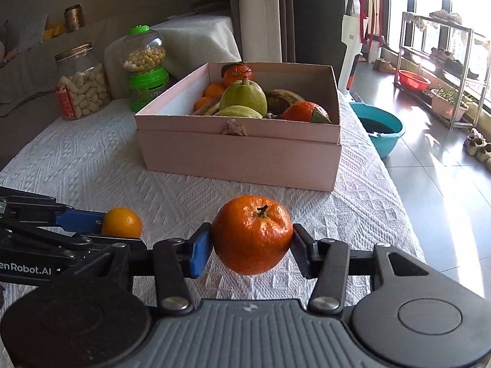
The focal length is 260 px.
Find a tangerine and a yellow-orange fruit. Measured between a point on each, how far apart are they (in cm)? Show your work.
Tangerine: at (253, 233), depth ≈ 10.6 cm
Yellow-orange fruit: at (122, 223), depth ≈ 16.9 cm
Gap in the image plane ≈ 9.6 cm
Depth gap = 16.9 − 10.6 = 6.3 cm
Distance = √(gap in the image plane² + depth gap²) = √(9.6² + 6.3²) = 11.5 cm
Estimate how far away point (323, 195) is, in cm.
22.4
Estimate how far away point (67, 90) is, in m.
0.38
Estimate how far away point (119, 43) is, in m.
0.41
